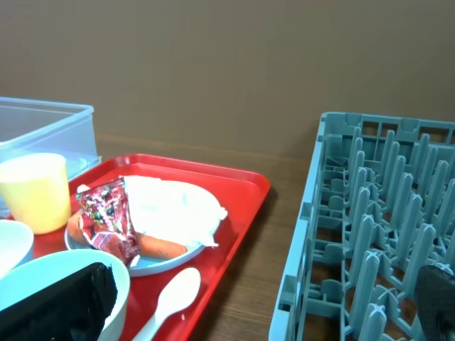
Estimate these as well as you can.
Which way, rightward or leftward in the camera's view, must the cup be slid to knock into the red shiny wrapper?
rightward
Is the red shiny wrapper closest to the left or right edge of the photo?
left
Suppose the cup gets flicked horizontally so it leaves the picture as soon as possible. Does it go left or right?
left
